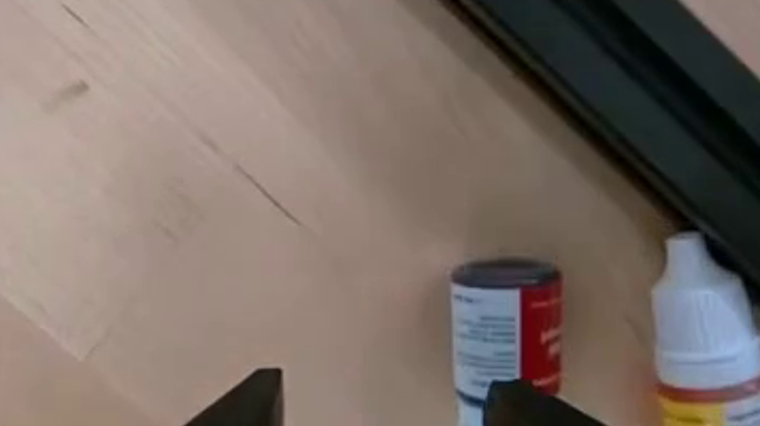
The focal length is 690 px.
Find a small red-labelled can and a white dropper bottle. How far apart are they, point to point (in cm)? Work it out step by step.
Small red-labelled can: at (503, 354), depth ≈ 11.5 cm
White dropper bottle: at (712, 380), depth ≈ 11.4 cm
Gap in the image plane ≈ 3.5 cm
Depth gap = 11.5 - 11.4 = 0.1 cm
Straight-line distance = √(gap in the image plane² + depth gap²) = √(3.5² + 0.1²) = 3.5 cm
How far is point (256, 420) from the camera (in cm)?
8.4
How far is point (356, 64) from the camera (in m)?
0.125
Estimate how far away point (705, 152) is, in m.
0.108
